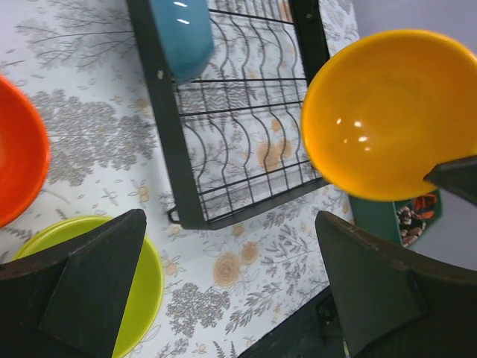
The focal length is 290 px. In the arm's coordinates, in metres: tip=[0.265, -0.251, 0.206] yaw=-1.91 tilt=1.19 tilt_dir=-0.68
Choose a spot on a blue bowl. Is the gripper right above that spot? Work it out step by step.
Blue bowl: at (182, 20)
Where the gripper would land: (112, 226)
Offset right in the picture ≈ 0.007 m
Offset up in the picture ≈ 0.164 m
Picture right, in the arm's axes = (cos(yaw), sin(yaw)) = (cos(-1.91), sin(-1.91)) = (-0.333, -0.943)
Picture up, in the arm's axes = (-sin(yaw), cos(yaw)) = (0.943, -0.333)
Move = offset right × picture right + offset up × picture up = 0.007 × (-0.333, -0.943) + 0.164 × (0.943, -0.333) = (0.152, -0.061) m
Goal = tip + move = (0.265, -0.251) + (0.152, -0.061) = (0.417, -0.312) m
Length of the move = √(0.152² + (-0.061)²) = 0.164 m
Lined up (within 0.02 m)? 0.164 ≥ 0.02, so no
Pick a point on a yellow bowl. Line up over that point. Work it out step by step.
Yellow bowl: at (390, 112)
Where the gripper would land: (112, 226)
Offset right in the picture ≈ 0.127 m
Offset up in the picture ≈ 0.083 m
Picture right, in the arm's axes = (cos(yaw), sin(yaw)) = (cos(-1.91), sin(-1.91)) = (-0.333, -0.943)
Picture up, in the arm's axes = (-sin(yaw), cos(yaw)) = (0.943, -0.333)
Move = offset right × picture right + offset up × picture up = 0.127 × (-0.333, -0.943) + 0.083 × (0.943, -0.333) = (0.036, -0.147) m
Goal = tip + move = (0.265, -0.251) + (0.036, -0.147) = (0.301, -0.398) m
Length of the move = √(0.036² + (-0.147)²) = 0.151 m
Lined up to begin with (within 0.02 m)? 0.151 ≥ 0.02, so no
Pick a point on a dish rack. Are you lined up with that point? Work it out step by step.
Dish rack: at (237, 162)
Where the gripper would land: (112, 226)
Offset right in the picture ≈ 0.154 m
Offset up in the picture ≈ 0.089 m
Picture right, in the arm's axes = (cos(yaw), sin(yaw)) = (cos(-1.91), sin(-1.91)) = (-0.333, -0.943)
Picture up, in the arm's axes = (-sin(yaw), cos(yaw)) = (0.943, -0.333)
Move = offset right × picture right + offset up × picture up = 0.154 × (-0.333, -0.943) + 0.089 × (0.943, -0.333) = (0.033, -0.175) m
Goal = tip + move = (0.265, -0.251) + (0.033, -0.175) = (0.298, -0.426) m
Length of the move = √(0.033² + (-0.175)²) = 0.178 m
Lined up (within 0.02 m)? 0.178 ≥ 0.02, so no
